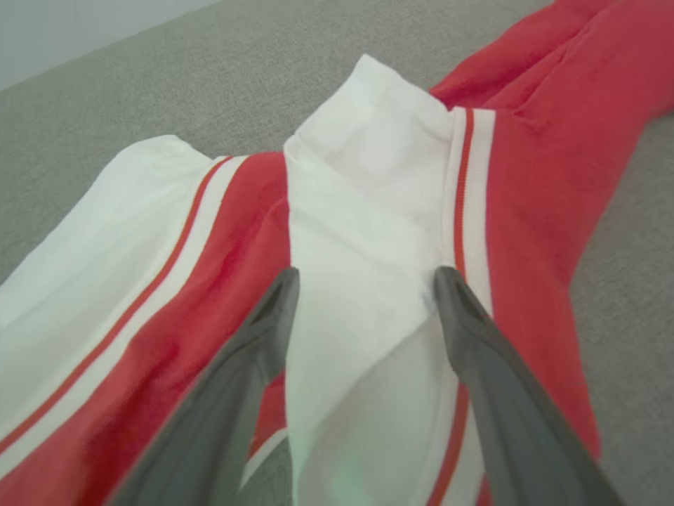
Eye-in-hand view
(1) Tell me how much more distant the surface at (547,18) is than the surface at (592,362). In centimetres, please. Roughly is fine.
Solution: Looks like 4 centimetres.
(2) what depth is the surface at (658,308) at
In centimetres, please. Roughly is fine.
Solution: Its depth is about 13 centimetres.
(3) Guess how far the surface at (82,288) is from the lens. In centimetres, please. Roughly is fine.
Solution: It's 14 centimetres away.
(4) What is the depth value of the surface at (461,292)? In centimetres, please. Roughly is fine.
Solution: I'd say 9 centimetres.
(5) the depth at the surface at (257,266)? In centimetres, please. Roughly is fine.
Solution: 13 centimetres from the camera.
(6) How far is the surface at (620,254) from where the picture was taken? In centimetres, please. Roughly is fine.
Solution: The depth is 14 centimetres.
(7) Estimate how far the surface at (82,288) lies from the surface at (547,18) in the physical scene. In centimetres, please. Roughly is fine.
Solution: About 25 centimetres.
